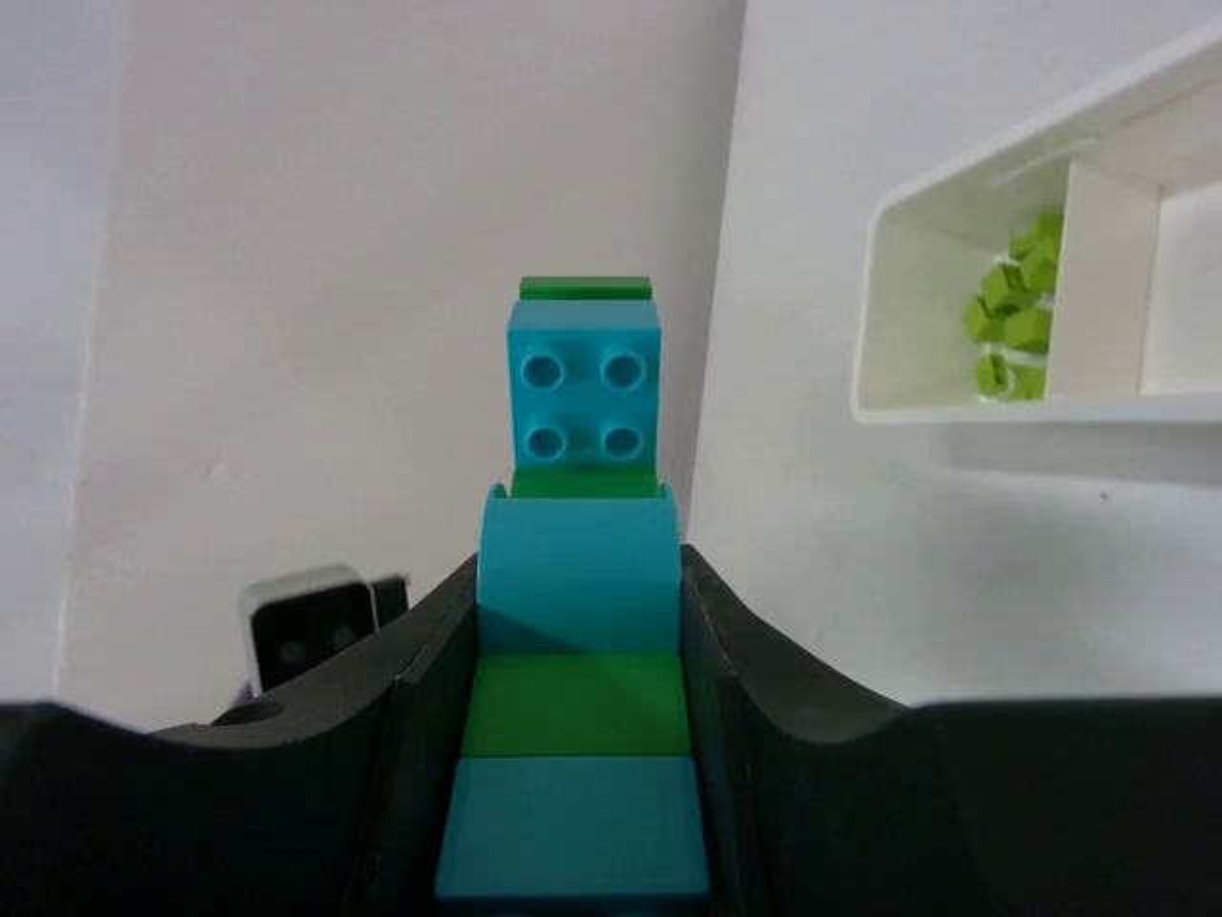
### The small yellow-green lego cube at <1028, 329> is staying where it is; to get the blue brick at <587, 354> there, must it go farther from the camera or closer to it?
farther

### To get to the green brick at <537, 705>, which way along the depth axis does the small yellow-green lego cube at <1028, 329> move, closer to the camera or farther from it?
closer

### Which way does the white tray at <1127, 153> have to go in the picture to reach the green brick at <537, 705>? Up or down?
down

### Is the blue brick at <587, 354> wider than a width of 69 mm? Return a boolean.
false

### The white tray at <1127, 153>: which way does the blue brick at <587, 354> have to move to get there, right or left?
right

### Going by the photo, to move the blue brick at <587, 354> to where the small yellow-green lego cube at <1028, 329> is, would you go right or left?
right

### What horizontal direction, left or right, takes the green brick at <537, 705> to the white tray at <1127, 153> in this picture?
right

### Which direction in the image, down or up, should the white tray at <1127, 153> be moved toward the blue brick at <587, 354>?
down

